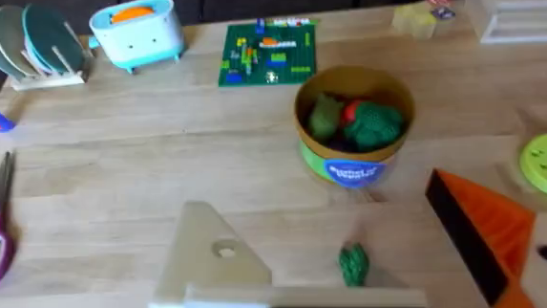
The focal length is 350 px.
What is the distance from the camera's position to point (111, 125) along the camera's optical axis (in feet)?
1.817

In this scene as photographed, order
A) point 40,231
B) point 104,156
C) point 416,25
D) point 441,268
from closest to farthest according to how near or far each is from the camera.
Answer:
1. point 441,268
2. point 40,231
3. point 104,156
4. point 416,25

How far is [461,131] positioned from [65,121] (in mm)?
609

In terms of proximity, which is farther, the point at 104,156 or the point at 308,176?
the point at 104,156

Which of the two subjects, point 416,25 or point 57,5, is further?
point 57,5

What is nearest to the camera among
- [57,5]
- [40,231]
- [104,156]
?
[40,231]

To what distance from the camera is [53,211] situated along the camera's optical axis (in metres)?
0.474

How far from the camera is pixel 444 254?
0.398 m

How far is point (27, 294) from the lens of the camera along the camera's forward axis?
413 mm

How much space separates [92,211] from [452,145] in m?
0.499

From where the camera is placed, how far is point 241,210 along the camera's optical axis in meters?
0.450

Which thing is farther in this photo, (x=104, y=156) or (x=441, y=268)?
(x=104, y=156)

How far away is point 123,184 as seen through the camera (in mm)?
490

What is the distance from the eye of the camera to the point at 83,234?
45.1 centimetres

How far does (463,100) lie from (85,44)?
0.671m

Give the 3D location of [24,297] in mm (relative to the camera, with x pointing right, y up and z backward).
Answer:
(-301, -172, -412)

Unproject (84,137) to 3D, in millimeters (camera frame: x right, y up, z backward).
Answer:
(-298, 26, -546)

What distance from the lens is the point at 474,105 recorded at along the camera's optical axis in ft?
1.679

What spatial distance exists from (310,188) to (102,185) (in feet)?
0.968

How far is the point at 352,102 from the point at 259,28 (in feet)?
0.927

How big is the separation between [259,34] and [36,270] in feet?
1.632

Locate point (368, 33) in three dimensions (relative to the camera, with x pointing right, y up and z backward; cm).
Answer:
(16.8, 21.4, -62.5)

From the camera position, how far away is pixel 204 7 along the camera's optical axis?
7.400 ft
